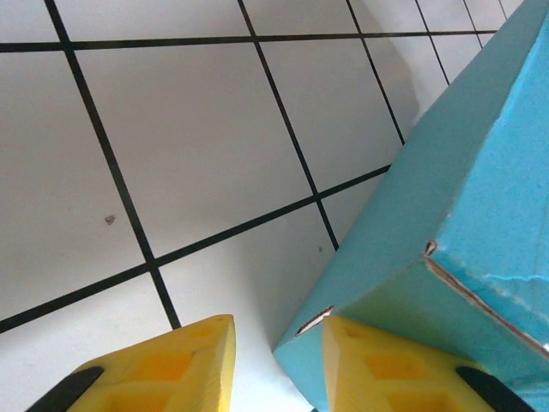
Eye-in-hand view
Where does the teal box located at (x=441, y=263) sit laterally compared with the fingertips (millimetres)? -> For the teal box: 30 millimetres to the right.
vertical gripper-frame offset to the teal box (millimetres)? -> Should be 35 millimetres up.
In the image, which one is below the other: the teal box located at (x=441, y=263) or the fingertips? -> The fingertips appear below the teal box located at (x=441, y=263) in the image.
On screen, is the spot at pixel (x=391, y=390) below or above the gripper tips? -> The spot at pixel (x=391, y=390) appears below the gripper tips in the image.
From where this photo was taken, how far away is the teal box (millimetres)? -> Estimated at 62 millimetres.
